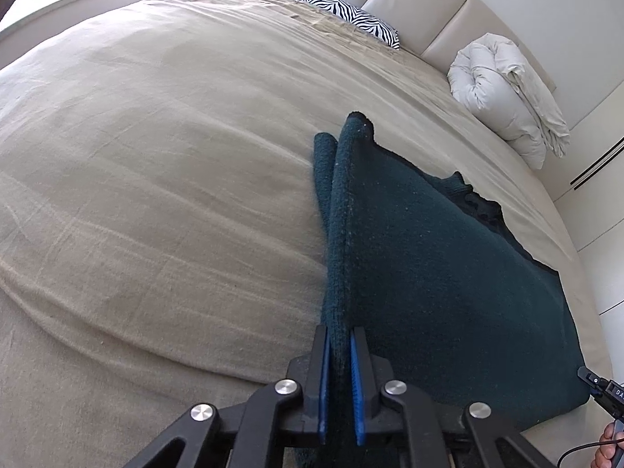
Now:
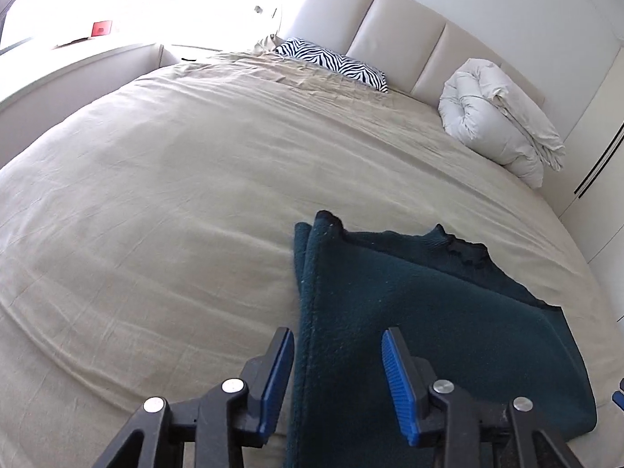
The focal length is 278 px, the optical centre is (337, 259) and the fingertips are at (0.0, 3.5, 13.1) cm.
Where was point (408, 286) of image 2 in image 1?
[434, 216]
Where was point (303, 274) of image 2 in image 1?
[334, 173]
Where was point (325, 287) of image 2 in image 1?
[358, 189]
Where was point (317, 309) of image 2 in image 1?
[350, 212]
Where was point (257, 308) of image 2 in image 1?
[268, 218]
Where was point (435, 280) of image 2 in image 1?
[457, 219]
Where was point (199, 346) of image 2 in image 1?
[187, 258]
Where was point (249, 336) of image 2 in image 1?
[255, 251]
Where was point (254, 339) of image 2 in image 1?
[261, 256]
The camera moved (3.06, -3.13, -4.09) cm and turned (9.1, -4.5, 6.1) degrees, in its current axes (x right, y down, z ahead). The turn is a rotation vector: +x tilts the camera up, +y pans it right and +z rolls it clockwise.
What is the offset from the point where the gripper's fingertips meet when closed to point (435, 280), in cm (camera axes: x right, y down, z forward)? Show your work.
Same point in image 1: (457, 219)
Lens distortion: too large to triangulate
Depth ≈ 28.3 cm
Right of the camera ≈ 10.4 cm
Down from the camera ≈ 2.2 cm
Offset = (right, down, depth) − fingertips = (10.4, 2.2, 28.3) − (0.0, 3.5, 13.1) = (10.4, -1.3, 15.2) cm
If I closed now, would that point be between the fingertips? no
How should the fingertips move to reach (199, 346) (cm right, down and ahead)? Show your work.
Same point in image 1: (187, 258)
Lens distortion: too large to triangulate
Depth ≈ 15.6 cm
Right of the camera ≈ -8.8 cm
Down from the camera ≈ 5.5 cm
Offset = (right, down, depth) − fingertips = (-8.8, 5.5, 15.6) − (0.0, 3.5, 13.1) = (-8.8, 2.0, 2.5) cm
If I closed now, would that point be between the fingertips? no
